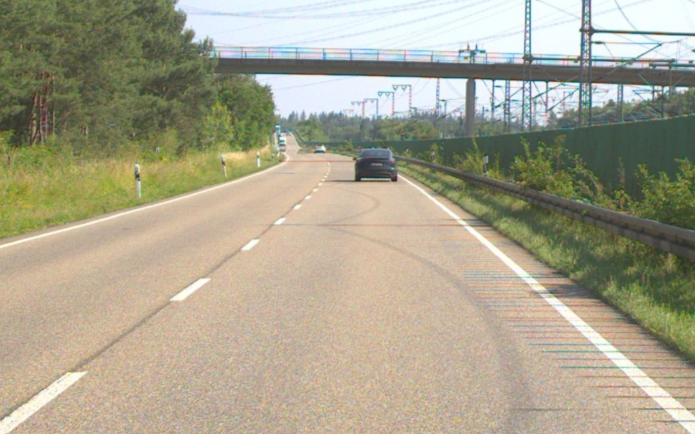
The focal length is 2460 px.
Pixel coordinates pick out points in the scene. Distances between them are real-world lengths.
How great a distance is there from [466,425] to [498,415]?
55cm

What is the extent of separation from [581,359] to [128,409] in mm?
4518

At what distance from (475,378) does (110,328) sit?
491cm

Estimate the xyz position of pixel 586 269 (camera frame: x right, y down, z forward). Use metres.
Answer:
(2.87, 0.62, 29.57)

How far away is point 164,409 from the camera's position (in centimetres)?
1427

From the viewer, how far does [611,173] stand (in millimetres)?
40261

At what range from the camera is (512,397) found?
15.0 meters

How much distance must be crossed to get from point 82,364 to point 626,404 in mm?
4233

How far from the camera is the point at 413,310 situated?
74.0 ft

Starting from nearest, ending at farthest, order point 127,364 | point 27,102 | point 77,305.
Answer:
point 127,364 < point 77,305 < point 27,102

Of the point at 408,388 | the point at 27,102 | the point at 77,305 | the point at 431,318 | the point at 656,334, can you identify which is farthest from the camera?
the point at 27,102

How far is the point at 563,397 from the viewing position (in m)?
15.0

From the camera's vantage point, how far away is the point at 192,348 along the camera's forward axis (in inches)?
726

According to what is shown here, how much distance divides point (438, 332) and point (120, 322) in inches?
113

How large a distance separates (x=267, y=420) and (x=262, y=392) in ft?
4.86

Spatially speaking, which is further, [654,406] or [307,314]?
[307,314]

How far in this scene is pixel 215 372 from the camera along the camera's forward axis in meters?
16.5

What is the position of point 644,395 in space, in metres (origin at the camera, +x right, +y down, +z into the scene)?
(1.82, 1.09, 15.10)

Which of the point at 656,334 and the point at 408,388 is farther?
the point at 656,334

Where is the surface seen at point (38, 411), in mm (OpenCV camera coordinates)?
(-1751, 1095, 14026)

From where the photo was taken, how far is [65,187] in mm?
60701

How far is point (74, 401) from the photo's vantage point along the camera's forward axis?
14.6 meters
